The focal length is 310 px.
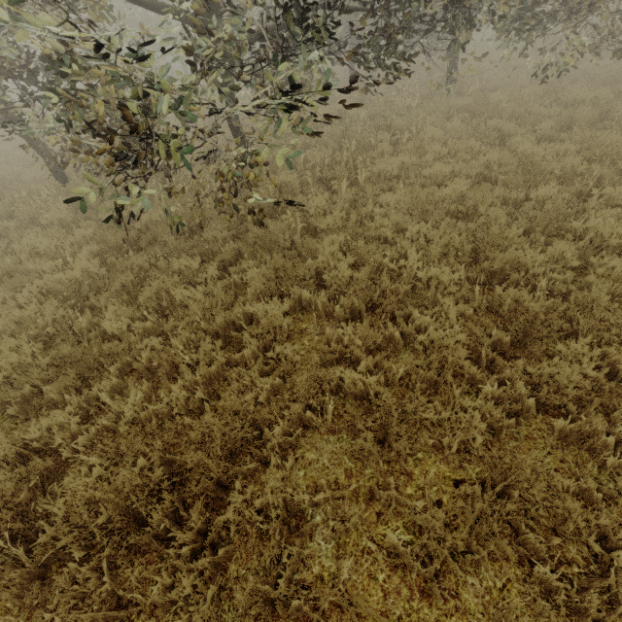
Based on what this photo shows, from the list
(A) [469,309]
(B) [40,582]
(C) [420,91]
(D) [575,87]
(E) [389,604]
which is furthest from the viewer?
(C) [420,91]

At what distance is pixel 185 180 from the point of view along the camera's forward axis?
8.68 metres

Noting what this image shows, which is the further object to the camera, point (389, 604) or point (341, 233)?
point (341, 233)

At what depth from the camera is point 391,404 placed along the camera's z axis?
111 inches

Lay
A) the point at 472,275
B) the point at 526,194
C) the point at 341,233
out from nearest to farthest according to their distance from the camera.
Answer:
the point at 472,275 → the point at 341,233 → the point at 526,194

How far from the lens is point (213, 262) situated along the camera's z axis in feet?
17.4

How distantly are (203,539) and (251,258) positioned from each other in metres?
4.22

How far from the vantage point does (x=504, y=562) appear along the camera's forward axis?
94.9 inches

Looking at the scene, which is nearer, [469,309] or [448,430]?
[448,430]

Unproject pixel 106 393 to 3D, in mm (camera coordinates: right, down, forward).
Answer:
(-2564, 1029, 3898)

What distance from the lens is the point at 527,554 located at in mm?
2346

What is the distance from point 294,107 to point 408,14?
4552 millimetres

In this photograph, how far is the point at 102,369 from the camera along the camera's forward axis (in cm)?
442

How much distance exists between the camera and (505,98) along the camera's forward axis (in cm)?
1001

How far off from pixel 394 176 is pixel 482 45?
831 inches

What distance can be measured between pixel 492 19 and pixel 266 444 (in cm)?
965

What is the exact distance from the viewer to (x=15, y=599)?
2508mm

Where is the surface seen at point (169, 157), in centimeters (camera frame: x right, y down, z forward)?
(-207, -224, 456)

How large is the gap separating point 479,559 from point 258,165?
4.38 metres

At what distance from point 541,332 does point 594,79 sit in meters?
13.9

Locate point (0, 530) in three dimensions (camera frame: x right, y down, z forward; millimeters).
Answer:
(-2629, 1855, 2633)

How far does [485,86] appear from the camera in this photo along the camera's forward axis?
12211 mm

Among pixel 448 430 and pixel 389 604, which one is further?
pixel 448 430
